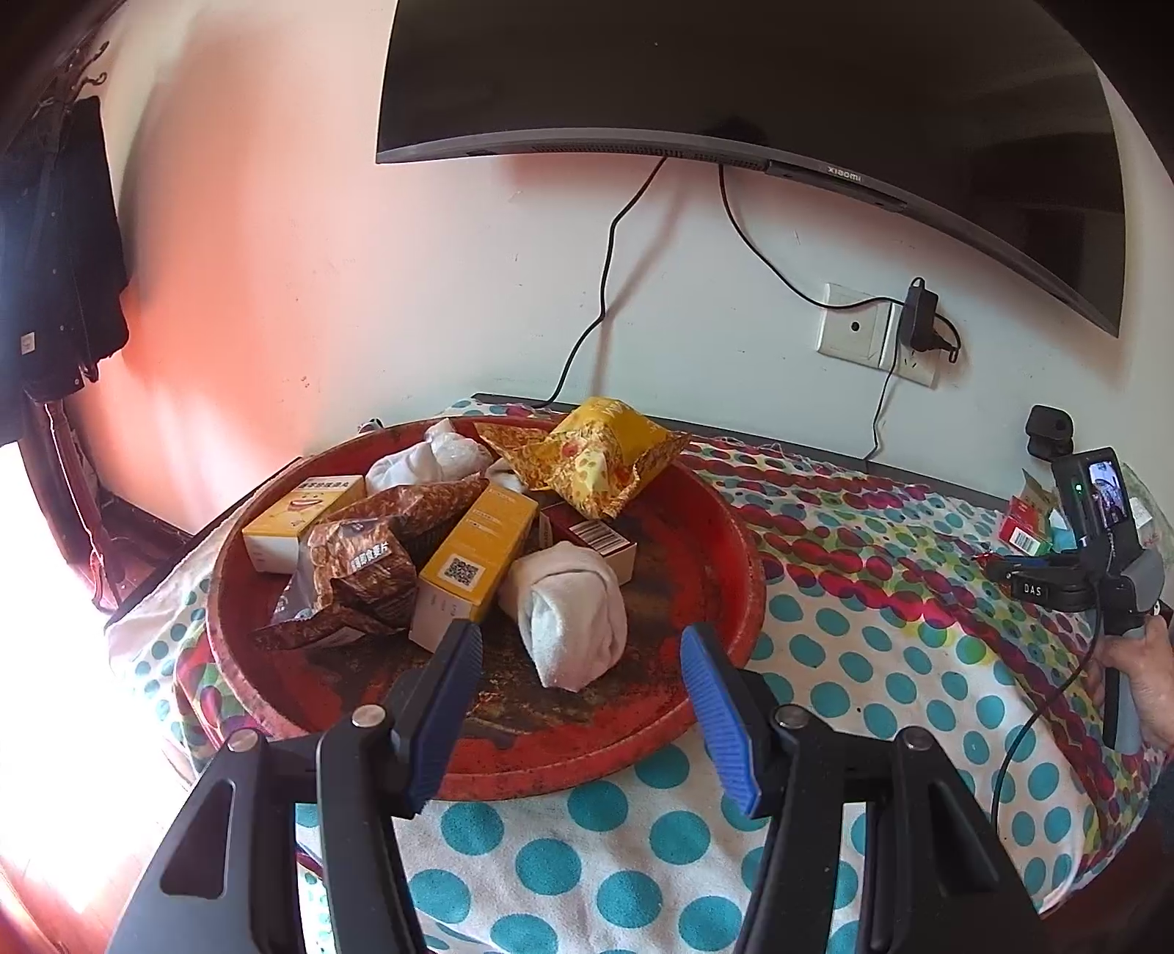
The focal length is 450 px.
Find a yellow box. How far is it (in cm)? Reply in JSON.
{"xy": [462, 574], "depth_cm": 19.4}
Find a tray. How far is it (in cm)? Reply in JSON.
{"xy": [532, 740], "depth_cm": 18.0}
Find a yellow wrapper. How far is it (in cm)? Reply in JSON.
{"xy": [605, 452], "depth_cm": 27.1}
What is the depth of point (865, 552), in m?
0.311
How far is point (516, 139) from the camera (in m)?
0.325
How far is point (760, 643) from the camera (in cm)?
23.9
